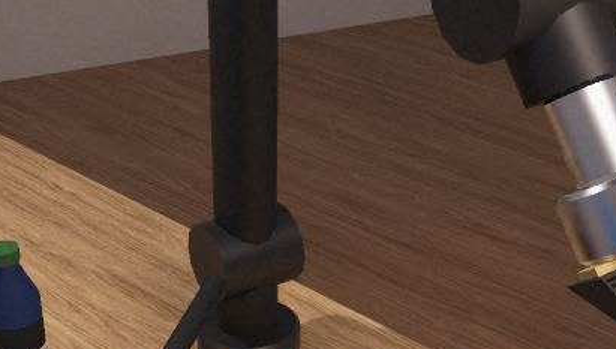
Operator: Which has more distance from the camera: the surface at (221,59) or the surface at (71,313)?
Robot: The surface at (71,313) is further.
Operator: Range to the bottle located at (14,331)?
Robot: Roughly 1.124 metres.
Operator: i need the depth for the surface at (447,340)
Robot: Depth: 2.919 metres.
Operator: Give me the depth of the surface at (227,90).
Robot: About 1.117 metres.
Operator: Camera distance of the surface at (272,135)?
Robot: About 1.153 metres.
